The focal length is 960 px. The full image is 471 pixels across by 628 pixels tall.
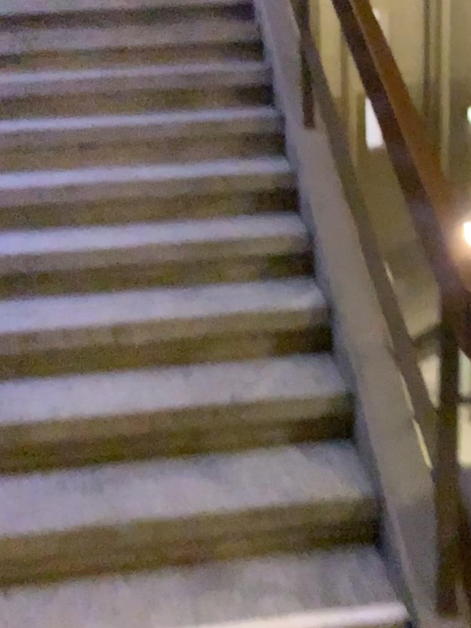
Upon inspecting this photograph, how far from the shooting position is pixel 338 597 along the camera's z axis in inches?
85.8

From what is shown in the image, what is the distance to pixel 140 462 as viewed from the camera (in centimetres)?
249

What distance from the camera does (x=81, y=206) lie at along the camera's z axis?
11.0 feet

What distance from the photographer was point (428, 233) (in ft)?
5.91

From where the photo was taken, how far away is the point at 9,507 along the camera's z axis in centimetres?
241

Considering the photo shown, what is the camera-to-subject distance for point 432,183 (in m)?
1.90

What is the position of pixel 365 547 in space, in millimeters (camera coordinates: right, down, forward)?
(315, 572, 2310)

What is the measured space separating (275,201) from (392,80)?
124 centimetres

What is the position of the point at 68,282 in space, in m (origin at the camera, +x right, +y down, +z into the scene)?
(-0.51, -0.09, 3.03)

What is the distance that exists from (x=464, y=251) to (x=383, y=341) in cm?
70

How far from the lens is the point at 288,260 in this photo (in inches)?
124

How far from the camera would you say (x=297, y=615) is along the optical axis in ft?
7.00

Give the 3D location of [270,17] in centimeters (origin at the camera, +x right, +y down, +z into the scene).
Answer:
(15, -121, 404)

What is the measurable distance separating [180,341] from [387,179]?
85cm

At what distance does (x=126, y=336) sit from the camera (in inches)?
112
